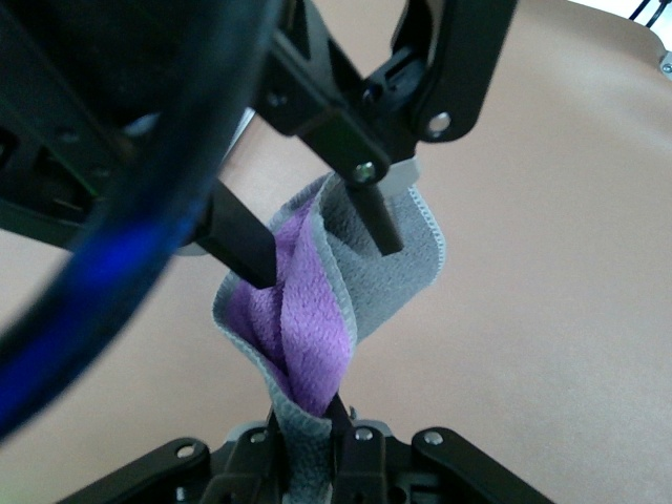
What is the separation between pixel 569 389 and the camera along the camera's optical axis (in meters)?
0.393

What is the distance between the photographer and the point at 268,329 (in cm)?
14.7

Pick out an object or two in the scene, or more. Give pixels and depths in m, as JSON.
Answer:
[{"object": "towel", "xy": [315, 315], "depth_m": 0.134}]

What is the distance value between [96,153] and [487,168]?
443mm

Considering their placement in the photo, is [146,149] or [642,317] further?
[642,317]

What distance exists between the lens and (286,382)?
0.445 ft

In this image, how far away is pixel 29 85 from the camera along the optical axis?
0.221ft

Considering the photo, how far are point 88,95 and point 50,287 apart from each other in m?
0.035

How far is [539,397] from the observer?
395mm

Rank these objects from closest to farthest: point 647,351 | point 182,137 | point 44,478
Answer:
point 182,137 < point 647,351 < point 44,478

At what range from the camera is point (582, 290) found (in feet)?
1.344

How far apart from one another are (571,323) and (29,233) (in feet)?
1.448

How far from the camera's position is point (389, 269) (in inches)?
6.22

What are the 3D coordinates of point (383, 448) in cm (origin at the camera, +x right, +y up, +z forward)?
(1.2, -5.2, 10.8)

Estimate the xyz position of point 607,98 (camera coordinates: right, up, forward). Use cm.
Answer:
(30.2, 17.5, 45.2)

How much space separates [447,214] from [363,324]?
0.318m

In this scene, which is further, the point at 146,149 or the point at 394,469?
the point at 394,469

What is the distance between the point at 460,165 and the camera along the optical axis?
1.522 ft
